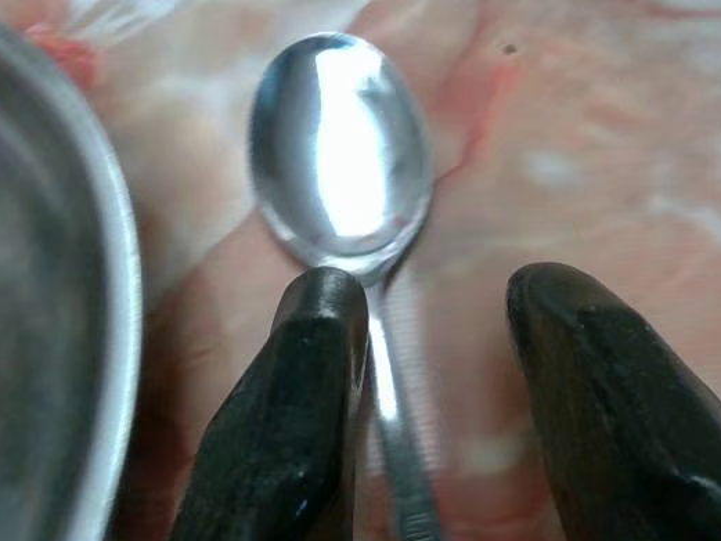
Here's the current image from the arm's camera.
Which one is closer up, the spot at pixel column 547, row 224 or the spot at pixel column 597, row 408?
Pretty sure it's the spot at pixel column 597, row 408.

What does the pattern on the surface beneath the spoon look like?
It has a blurry, marbled-looking mix of pink, cream and reddish patches.

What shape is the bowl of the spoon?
Oval.

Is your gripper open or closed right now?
It is open.

Depth ordering question: the spot at pixel column 620, row 2 in front of the shiny steel spoon near column 345, row 155 relative to the camera?
no

